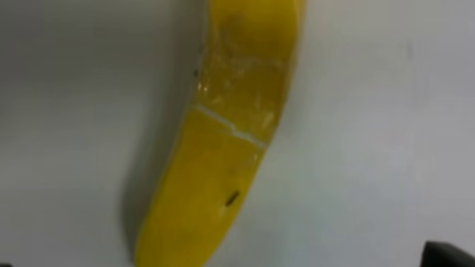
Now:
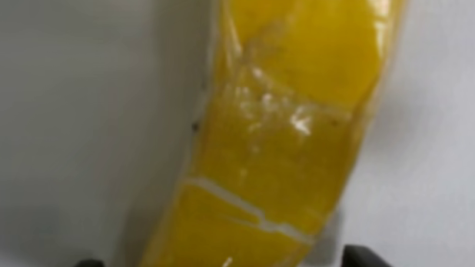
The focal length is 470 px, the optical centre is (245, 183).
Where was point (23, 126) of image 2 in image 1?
[88, 88]
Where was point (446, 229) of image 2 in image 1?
[368, 166]
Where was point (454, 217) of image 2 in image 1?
[372, 157]
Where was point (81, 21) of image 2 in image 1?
[127, 22]
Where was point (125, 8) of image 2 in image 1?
[153, 14]
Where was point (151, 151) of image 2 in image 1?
[167, 107]
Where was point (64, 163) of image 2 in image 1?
[112, 114]
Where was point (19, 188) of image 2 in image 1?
[82, 131]
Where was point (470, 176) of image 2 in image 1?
[379, 126]
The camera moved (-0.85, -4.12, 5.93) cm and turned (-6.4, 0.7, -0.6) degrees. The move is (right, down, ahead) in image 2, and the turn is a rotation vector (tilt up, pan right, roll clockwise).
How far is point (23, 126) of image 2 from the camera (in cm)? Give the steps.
Match in image 1: (88, 88)
Lens distortion: small
Corrected for the turn = (88, 88) rotated by (6.4, -0.7, 0.6) degrees = (78, 30)
Disparity in y = 30 - 126 = -96 px
Pixels from centre = 30 - 183 = -153 px
Depth = (focal length * move down - pixels from centre * move ahead) / disparity = (470 * (-4.12) - (-153) * 5.93) / (-96) = (-1936.4 - (-907.29)) / (-96) = -1029.11 / (-96) = 10.7 cm
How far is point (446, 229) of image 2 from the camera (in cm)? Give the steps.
Match in image 1: (368, 166)
Lens distortion: small
Corrected for the turn = (368, 166) rotated by (6.4, -0.7, 0.6) degrees = (364, 114)
Disparity in y = 114 - 229 = -115 px
Pixels from centre = 114 - 183 = -69 px
Depth = (focal length * move down - pixels from centre * move ahead) / disparity = (470 * (-4.12) - (-69) * 5.93) / (-115) = (-1936.4 - (-409.17)) / (-115) = -1527.23 / (-115) = 13.3 cm
